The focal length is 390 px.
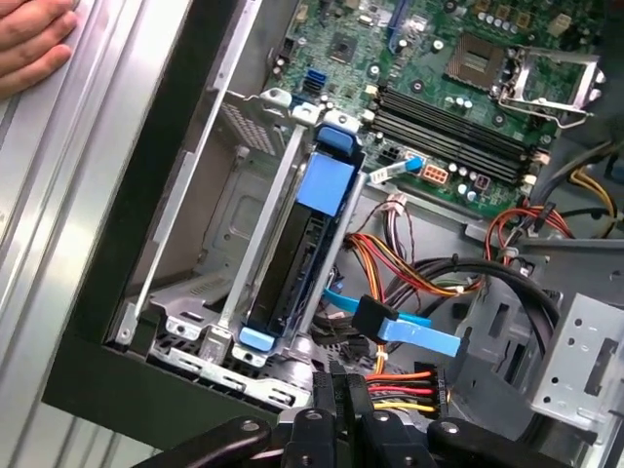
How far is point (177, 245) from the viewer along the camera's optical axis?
0.261 meters

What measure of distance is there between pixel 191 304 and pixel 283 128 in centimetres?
11.4

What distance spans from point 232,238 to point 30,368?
224mm

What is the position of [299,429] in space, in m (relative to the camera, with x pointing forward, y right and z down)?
(0.102, -0.003, 0.051)

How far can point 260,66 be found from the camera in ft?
0.974

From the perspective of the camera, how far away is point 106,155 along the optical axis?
348 millimetres

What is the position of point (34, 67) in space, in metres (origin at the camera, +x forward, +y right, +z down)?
(0.325, -0.237, -0.146)

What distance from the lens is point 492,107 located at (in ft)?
1.065

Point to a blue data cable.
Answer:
(410, 331)

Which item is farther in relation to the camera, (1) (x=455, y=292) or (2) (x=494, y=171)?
(2) (x=494, y=171)

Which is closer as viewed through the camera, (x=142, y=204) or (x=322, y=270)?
(x=142, y=204)

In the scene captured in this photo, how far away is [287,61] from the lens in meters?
0.319

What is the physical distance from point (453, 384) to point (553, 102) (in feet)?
0.831

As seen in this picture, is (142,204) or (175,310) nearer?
(142,204)

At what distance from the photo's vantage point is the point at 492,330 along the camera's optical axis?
0.934ft

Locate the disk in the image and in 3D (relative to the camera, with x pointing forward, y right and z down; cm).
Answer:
(293, 262), at (19.2, -0.9, 1.2)

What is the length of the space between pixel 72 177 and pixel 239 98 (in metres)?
0.242

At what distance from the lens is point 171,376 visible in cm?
17.3

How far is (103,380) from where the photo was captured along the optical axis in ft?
0.569
